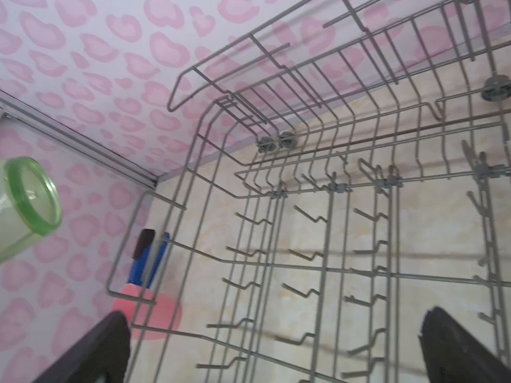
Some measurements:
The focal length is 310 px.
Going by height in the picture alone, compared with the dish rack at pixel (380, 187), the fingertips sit lower.
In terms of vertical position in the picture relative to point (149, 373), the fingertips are further up.
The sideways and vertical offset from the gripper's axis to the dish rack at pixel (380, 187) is 6.0 inches to the right and 5.7 inches down.
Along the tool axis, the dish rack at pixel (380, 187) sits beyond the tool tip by 11.7 inches.
